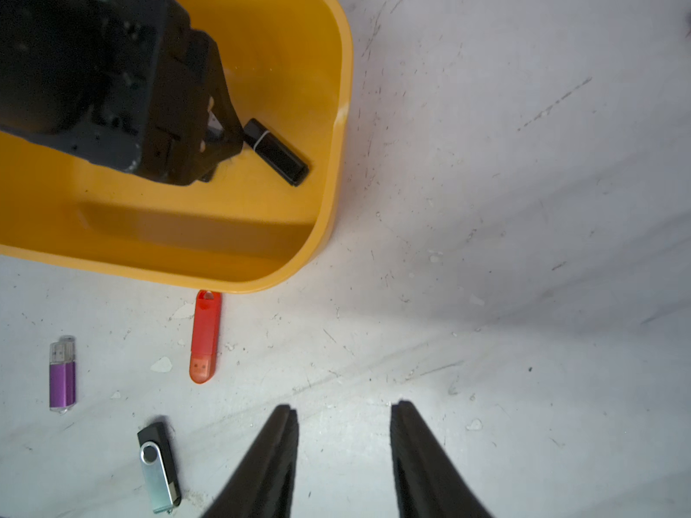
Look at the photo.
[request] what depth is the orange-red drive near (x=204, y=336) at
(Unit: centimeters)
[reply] 21.1cm
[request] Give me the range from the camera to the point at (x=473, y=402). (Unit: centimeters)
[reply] 18.9cm
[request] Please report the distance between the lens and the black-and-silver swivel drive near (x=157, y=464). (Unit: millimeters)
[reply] 209mm
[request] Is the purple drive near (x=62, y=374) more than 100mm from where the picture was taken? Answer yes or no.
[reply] yes
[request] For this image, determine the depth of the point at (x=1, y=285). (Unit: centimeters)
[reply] 25.4cm
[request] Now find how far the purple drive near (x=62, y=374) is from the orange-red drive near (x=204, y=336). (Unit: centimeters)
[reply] 12.7cm
